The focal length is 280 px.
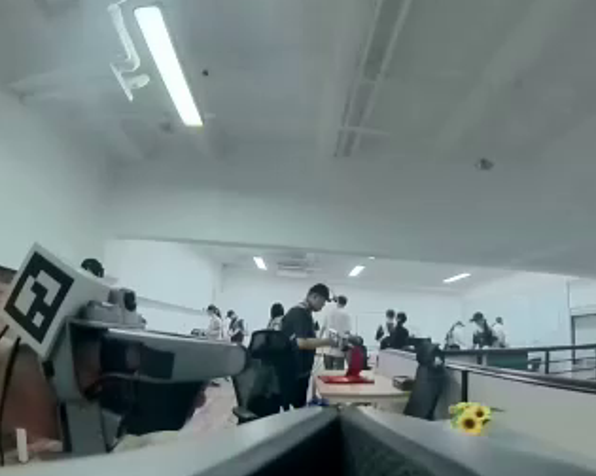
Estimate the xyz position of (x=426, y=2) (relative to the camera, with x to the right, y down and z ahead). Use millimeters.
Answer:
(918, -1869, 1739)

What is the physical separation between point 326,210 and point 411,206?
107.7 centimetres

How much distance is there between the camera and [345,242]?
3.25m

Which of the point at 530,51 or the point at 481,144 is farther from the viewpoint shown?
the point at 481,144

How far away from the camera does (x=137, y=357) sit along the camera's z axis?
0.17 m

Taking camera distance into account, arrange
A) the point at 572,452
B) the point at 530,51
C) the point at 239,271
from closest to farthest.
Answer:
1. the point at 572,452
2. the point at 530,51
3. the point at 239,271

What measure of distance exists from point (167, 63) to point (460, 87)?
262.4 centimetres

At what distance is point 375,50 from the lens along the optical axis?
2.13 meters

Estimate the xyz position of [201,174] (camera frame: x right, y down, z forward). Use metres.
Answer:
(-1.198, -0.786, 3.485)

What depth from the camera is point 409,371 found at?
2082mm

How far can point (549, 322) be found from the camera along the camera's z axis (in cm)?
444.6

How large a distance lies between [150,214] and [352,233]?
2.44 meters

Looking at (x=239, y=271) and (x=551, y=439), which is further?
(x=239, y=271)

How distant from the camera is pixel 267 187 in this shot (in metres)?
3.44

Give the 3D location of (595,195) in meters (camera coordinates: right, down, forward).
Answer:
(4.461, -0.774, 2.942)

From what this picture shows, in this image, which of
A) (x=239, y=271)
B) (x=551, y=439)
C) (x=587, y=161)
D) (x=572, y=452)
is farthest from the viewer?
(x=239, y=271)

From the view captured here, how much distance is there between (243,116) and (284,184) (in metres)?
0.92

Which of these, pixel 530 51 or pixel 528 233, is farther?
pixel 528 233

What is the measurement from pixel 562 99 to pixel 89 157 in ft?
17.32

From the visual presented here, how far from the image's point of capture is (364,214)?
3.34 m

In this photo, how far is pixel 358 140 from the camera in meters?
3.23

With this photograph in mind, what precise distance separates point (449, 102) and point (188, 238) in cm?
326.8

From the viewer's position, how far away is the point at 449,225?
3.29 metres
